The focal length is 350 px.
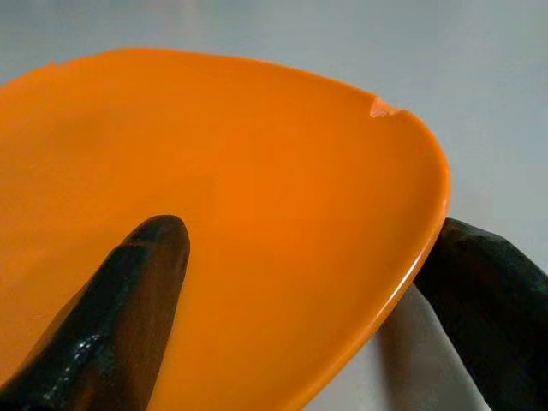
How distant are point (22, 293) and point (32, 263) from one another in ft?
0.04

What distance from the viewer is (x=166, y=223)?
88mm

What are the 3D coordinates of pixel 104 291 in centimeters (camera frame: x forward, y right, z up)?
(6.3, -3.1, -1.7)

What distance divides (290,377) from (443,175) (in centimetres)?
6.4

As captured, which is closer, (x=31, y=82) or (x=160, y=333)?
(x=160, y=333)

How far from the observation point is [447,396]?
0.265 ft

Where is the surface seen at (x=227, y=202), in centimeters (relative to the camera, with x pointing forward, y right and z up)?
(11.4, -1.5, 0.0)

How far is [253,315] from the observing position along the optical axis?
0.09m

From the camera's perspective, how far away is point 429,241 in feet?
0.25

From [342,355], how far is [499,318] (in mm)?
31

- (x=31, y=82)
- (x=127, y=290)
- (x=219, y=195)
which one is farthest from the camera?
(x=31, y=82)

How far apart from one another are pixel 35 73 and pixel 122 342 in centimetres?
20.4

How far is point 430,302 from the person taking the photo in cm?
8.4

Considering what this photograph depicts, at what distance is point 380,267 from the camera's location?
7.8 centimetres

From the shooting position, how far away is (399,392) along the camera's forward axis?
83 mm

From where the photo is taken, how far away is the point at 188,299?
0.09 m

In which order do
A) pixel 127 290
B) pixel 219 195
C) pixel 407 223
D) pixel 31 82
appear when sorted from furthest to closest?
pixel 31 82
pixel 219 195
pixel 407 223
pixel 127 290

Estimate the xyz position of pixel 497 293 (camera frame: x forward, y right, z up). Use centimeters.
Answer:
(6.5, 4.3, -1.8)

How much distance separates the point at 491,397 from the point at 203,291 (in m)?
0.07

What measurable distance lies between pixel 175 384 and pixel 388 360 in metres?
0.05

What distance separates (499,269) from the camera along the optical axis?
66 mm

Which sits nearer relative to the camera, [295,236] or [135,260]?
[135,260]
